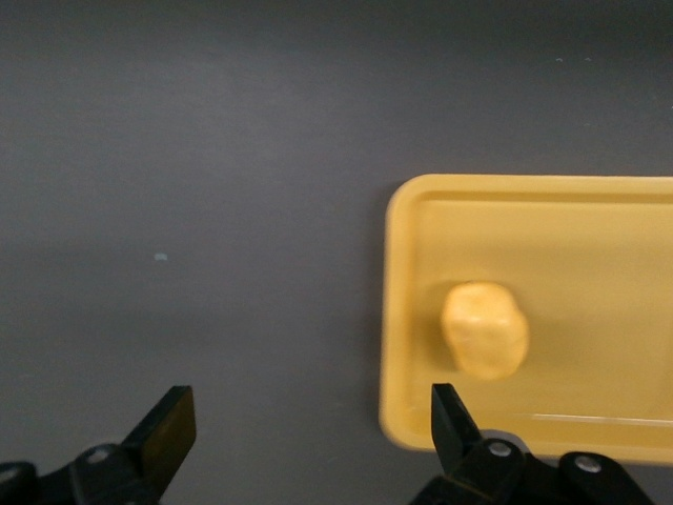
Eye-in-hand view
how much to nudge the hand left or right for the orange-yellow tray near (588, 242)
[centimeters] right by 23.6 cm
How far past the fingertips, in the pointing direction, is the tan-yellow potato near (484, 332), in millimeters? 177 mm
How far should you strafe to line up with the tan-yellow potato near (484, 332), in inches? right by 5.2 in
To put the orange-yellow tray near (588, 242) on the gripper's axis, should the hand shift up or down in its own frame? up
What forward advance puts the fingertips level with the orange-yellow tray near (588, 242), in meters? 0.210 m
